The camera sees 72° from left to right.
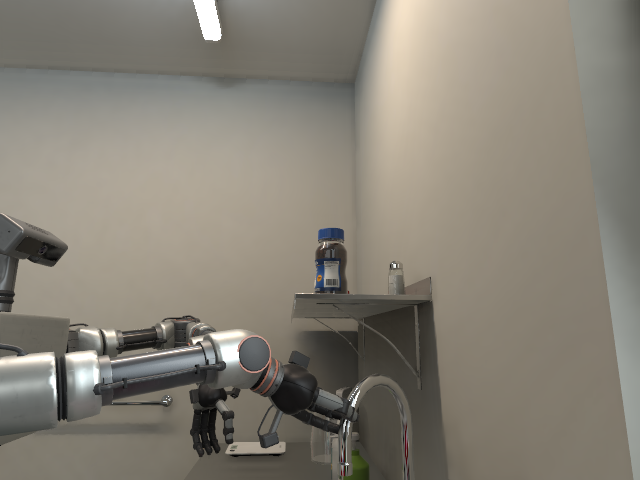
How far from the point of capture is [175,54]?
2.01m

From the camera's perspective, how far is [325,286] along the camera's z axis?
1020 mm

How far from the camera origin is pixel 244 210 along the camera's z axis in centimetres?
204.8

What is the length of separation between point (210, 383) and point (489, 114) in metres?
0.58

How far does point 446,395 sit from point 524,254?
1.302 ft

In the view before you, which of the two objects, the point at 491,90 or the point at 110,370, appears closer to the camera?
the point at 110,370

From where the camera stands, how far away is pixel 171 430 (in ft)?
5.98

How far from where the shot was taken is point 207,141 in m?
2.11

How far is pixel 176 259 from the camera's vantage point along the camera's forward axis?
6.484ft

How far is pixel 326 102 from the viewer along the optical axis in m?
2.20

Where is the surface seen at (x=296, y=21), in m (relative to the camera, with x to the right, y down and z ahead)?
(-0.096, -0.895, 1.797)

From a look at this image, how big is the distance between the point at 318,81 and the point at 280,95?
0.682 ft

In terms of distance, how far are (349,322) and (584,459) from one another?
152.5 cm

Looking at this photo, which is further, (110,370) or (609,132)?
(110,370)

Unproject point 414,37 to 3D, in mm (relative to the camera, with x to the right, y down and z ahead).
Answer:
(246, -527, 1141)

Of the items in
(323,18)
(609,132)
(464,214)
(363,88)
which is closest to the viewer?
(609,132)

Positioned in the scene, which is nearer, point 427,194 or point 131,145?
point 427,194

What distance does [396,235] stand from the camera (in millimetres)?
1290

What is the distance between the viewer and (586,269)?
46.3 cm

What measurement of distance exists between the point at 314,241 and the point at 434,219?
3.681ft

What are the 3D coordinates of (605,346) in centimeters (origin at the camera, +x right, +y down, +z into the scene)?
(28.1, 10.5, 43.3)

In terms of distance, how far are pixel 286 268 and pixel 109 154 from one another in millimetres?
991

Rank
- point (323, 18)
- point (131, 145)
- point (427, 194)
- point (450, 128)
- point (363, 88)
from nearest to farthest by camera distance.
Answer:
point (450, 128) → point (427, 194) → point (323, 18) → point (363, 88) → point (131, 145)
